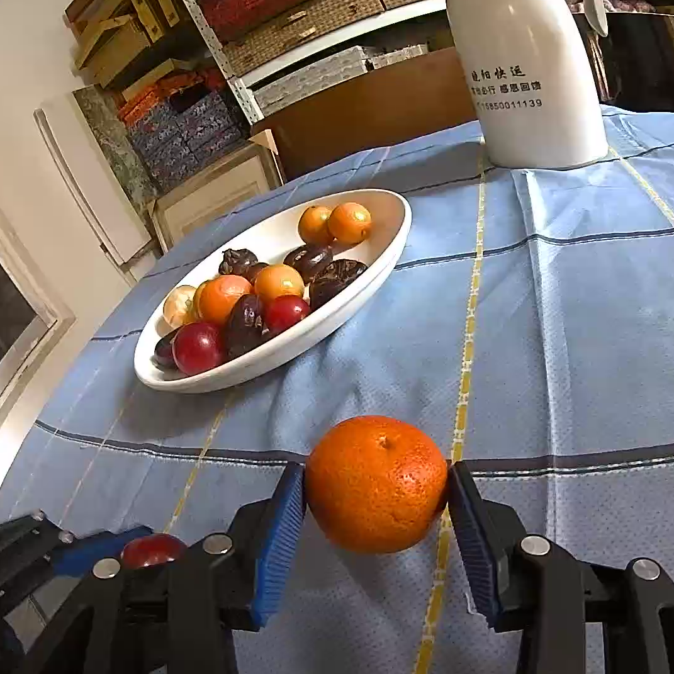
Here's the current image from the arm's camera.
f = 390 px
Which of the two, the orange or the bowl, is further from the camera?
the bowl
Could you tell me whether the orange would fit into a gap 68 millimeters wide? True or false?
true
